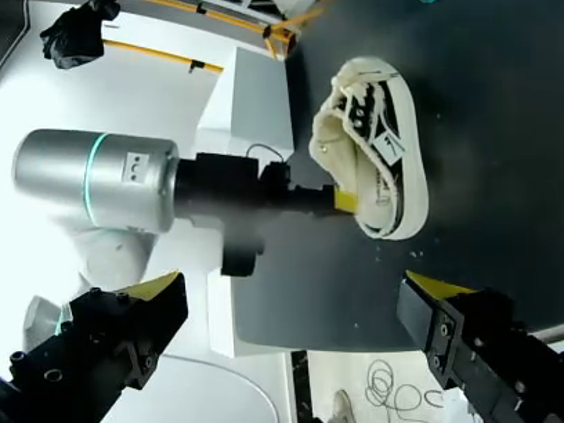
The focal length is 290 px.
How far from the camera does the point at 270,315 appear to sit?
2.009 feet

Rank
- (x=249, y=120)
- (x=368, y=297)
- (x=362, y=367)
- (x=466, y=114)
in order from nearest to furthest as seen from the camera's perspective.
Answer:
(x=466, y=114) → (x=368, y=297) → (x=249, y=120) → (x=362, y=367)

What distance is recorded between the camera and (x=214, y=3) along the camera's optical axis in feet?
6.46

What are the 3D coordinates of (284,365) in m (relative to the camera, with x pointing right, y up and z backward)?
(0.003, -1.004, -1.708)

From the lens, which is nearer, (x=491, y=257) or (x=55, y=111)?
(x=491, y=257)

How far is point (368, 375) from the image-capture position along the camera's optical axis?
1275 millimetres

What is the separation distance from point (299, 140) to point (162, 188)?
1.279 ft

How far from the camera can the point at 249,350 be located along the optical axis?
4.128 ft

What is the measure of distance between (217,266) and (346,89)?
1.54 meters

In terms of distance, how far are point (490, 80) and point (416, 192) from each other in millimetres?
148

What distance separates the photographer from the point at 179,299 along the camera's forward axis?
0.367 feet

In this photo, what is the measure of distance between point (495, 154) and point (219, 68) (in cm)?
166.2

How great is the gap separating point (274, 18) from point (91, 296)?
271.5 cm

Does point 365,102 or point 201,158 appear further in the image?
point 365,102

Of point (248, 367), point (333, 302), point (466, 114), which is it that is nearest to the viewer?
point (466, 114)

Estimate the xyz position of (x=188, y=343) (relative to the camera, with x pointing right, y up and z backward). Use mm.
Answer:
(-531, -763, -1491)

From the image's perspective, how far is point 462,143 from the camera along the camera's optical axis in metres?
0.26

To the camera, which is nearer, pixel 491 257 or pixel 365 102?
pixel 491 257

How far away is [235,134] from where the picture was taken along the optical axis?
1.780 feet

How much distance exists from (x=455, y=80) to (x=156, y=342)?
0.36m

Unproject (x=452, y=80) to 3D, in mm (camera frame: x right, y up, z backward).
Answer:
(197, 145, -269)

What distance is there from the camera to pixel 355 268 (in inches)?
15.59

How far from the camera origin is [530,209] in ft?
0.62
